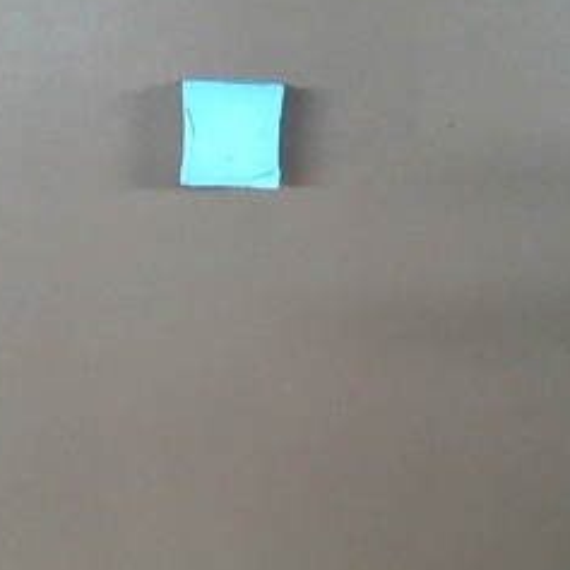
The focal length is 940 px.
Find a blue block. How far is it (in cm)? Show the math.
Location: (229, 114)
Edges: (230, 185), (233, 82)
Size in pixels = sqrt((233 - 230)^2 + (185 - 82)^2) = 103 px
Real size: about 6.5 cm
Depth = focal length * real size / size in pixels = 940 * 6.5 / 103 = 59.3 cm
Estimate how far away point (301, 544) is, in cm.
66.8
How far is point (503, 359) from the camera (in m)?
0.631
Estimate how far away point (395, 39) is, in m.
0.588
